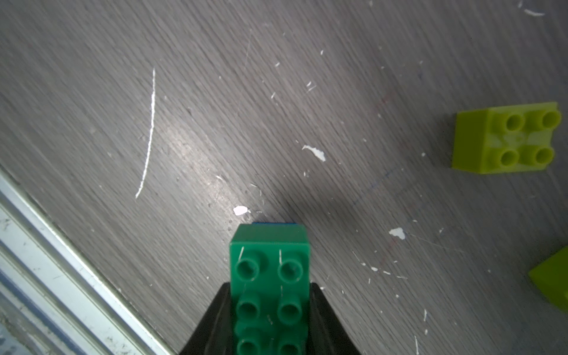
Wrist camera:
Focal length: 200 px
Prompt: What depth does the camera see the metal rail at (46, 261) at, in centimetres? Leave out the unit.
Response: 15.0

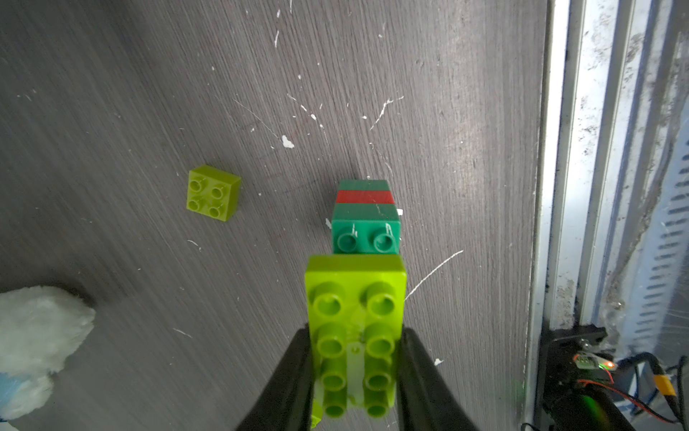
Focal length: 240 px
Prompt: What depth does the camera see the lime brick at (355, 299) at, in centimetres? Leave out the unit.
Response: 6.9

